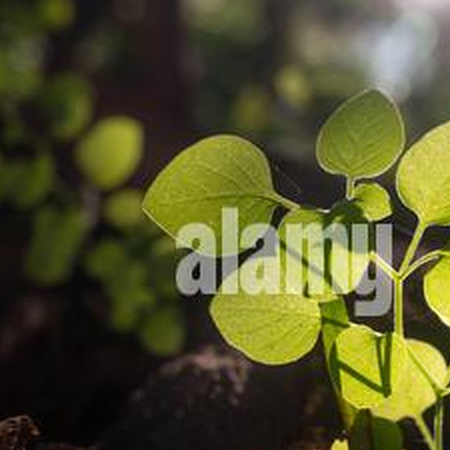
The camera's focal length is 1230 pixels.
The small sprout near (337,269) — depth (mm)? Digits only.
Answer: 209
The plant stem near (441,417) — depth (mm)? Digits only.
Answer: 225
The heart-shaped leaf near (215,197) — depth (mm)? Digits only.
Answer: 216
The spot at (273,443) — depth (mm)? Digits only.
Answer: 264
